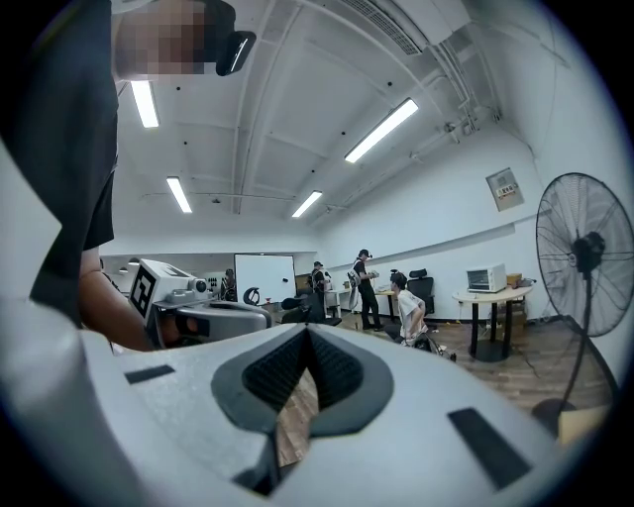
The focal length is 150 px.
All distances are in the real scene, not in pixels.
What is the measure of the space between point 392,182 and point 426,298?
8.287 ft

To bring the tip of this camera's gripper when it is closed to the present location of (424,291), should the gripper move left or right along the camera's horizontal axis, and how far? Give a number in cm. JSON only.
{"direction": "right", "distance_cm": 221.0}

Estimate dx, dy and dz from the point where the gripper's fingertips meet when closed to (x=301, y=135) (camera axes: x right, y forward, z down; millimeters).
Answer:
(-89, 2101, -2124)

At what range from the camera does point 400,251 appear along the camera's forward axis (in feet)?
9.686

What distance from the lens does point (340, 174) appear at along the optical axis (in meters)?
3.127

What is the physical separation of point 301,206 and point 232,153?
6.057 ft

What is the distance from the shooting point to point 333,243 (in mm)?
5011

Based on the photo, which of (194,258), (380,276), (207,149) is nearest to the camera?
(207,149)

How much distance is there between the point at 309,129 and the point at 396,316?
4212mm

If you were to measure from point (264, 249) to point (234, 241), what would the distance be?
97.5 cm

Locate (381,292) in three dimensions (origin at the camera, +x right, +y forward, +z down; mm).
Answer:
(1569, 2883, 829)

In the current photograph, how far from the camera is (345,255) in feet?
14.842

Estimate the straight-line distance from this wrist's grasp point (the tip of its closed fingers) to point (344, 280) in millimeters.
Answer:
4783

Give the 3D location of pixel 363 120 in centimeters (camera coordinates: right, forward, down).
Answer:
(91.9, 188.1, -219.0)

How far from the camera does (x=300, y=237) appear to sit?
5.295m

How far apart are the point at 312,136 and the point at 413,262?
3.183 meters

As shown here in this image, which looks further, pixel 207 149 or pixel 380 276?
pixel 380 276

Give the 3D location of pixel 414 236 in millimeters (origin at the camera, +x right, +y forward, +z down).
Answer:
(2198, 2654, -350)

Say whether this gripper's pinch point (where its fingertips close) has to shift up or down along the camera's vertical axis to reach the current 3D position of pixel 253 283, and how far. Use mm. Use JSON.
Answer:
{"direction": "down", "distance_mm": 474}

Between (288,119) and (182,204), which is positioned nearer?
(288,119)

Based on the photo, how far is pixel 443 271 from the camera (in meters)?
2.211

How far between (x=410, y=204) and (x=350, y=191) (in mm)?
1538

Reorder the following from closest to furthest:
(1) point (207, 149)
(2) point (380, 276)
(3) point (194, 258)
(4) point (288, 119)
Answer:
(4) point (288, 119)
(1) point (207, 149)
(2) point (380, 276)
(3) point (194, 258)

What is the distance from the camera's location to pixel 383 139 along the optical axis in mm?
2084

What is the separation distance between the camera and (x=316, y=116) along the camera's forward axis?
1858 mm

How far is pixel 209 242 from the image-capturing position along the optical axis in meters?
3.884

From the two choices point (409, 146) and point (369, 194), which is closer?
point (409, 146)
